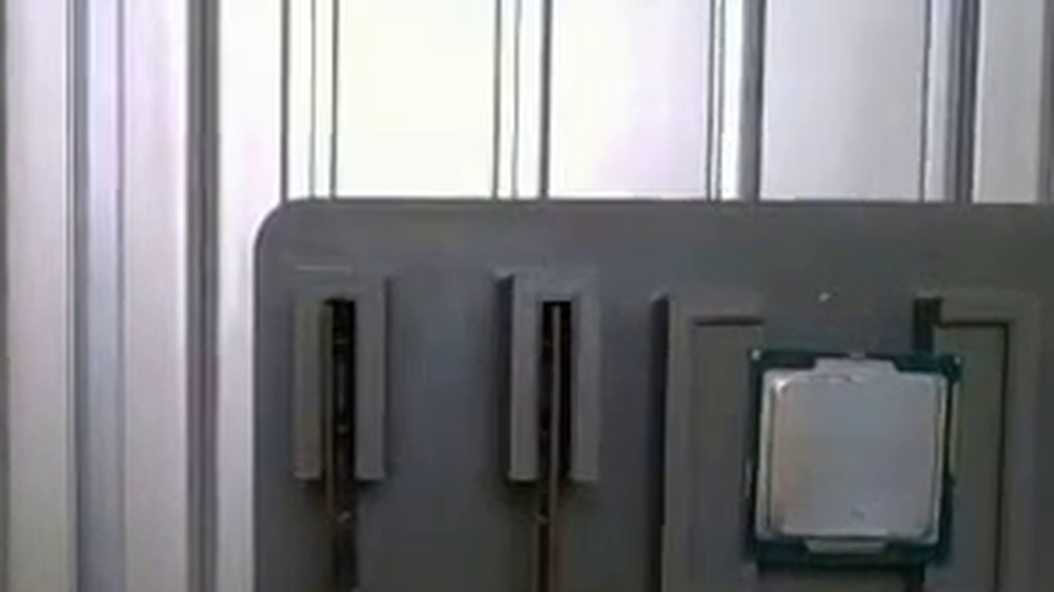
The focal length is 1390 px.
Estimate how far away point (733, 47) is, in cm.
25.2
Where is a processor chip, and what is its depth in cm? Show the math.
Location: (849, 425)
Endpoints: (846, 566), (856, 356)
Apparent size = √((856 − 846)² + (566 − 356)²) = 210 px
Real size ≈ 3.7 cm
Depth = focal length × real size ÷ apparent size = 1390 × 3.7 ÷ 210 = 24.5 cm
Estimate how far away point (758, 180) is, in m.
0.254
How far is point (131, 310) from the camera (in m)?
0.258
